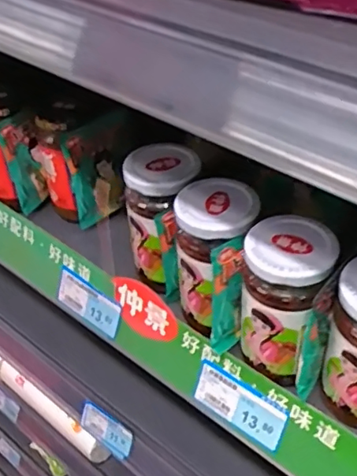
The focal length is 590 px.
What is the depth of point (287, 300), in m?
0.372
